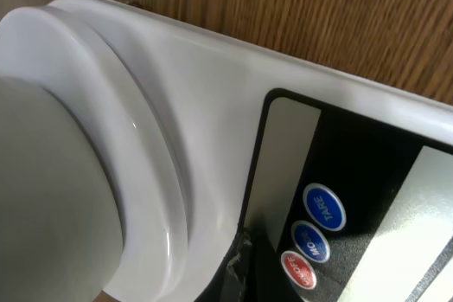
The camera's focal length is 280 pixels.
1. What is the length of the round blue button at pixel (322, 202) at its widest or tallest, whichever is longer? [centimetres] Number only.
1.5
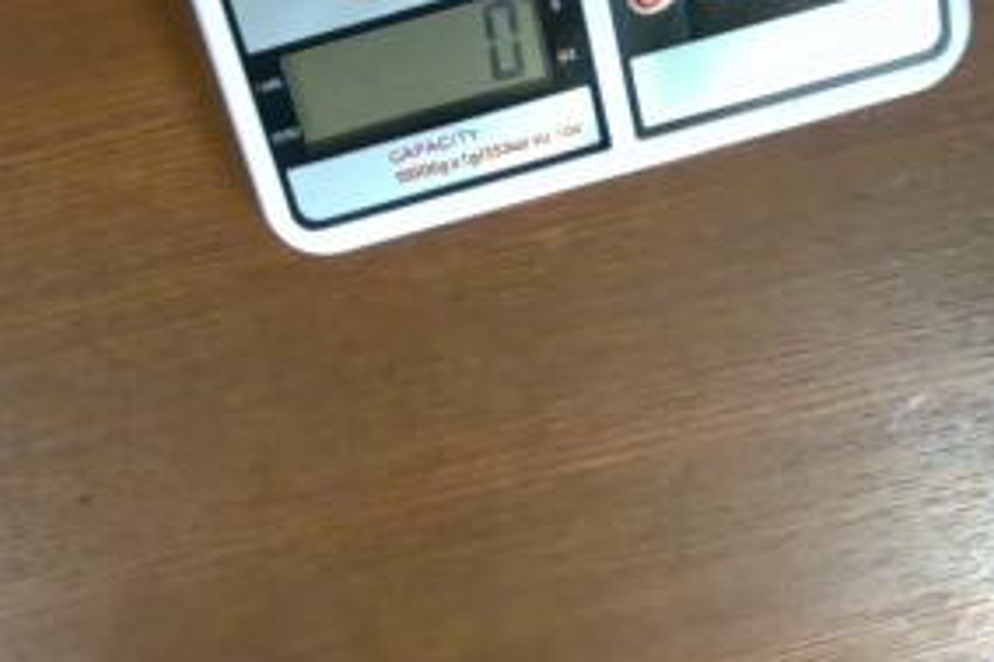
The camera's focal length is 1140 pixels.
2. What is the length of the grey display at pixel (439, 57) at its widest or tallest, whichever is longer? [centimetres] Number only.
5.1
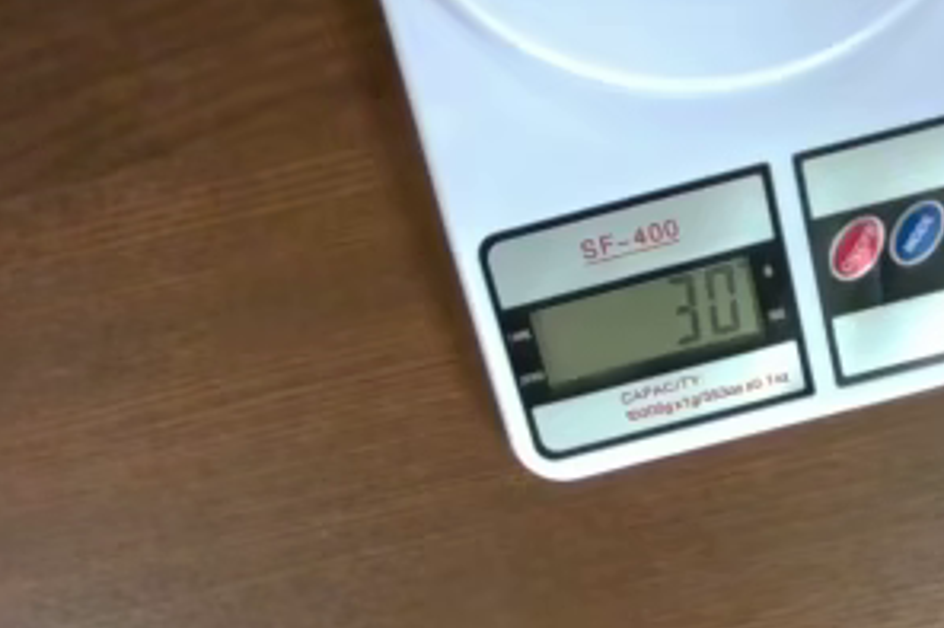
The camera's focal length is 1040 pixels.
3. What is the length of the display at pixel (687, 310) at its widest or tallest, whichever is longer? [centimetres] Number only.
5.1
